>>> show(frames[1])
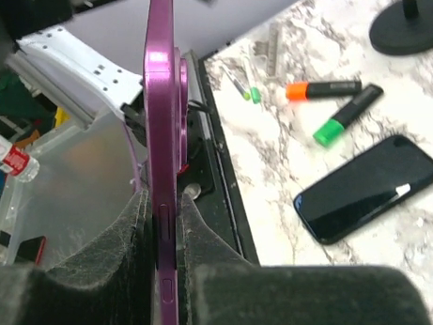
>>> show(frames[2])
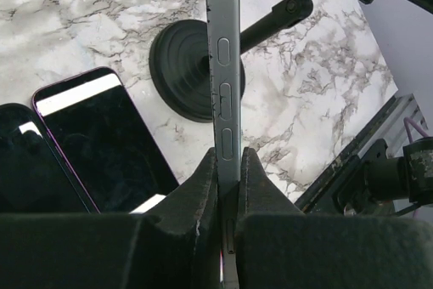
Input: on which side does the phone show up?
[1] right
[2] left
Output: 2
